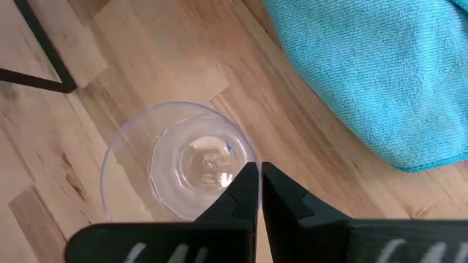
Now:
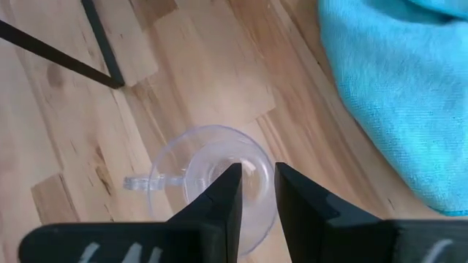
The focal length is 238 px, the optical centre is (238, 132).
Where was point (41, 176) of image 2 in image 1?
[15, 191]
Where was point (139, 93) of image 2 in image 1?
[93, 93]
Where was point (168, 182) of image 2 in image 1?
[136, 178]
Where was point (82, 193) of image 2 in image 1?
[58, 202]
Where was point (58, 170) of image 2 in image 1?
[31, 182]
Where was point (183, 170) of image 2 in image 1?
[148, 164]
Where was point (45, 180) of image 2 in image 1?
[20, 194]
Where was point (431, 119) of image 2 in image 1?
[385, 73]
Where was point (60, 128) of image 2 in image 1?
[24, 141]
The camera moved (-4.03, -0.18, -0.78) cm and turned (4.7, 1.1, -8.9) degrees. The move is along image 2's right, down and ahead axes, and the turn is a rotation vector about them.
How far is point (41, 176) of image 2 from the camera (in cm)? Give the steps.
Match in image 1: (15, 191)
Lens distortion: small
Corrected for the turn = (15, 191) rotated by (-4.7, -1.1, 8.9) degrees = (-6, 176)
Disparity in x = -6 − 41 = -47 px
Pixels from centre = -6 − 238 = -244 px
Depth = (focal length × move right − pixels from centre × move ahead) ÷ disparity = (238 × (-4.03) − (-244) × (-0.78)) ÷ (-47) = (-959.14 − 190.32) ÷ (-47) = -1149.46 ÷ (-47) = 24.5 cm
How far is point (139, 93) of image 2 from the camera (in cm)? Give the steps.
Match in image 1: (93, 93)
Lens distortion: small
Corrected for the turn = (93, 93) rotated by (-4.7, -1.1, 8.9) degrees = (95, 90)
Disparity in x = 95 − 139 = -44 px
Pixels from centre = 95 − 238 = -143 px
Depth = (focal length × move right − pixels from centre × move ahead) ÷ disparity = (238 × (-4.03) − (-143) × (-0.78)) ÷ (-44) = (-959.14 − 111.54) ÷ (-44) = -1070.68 ÷ (-44) = 24.3 cm
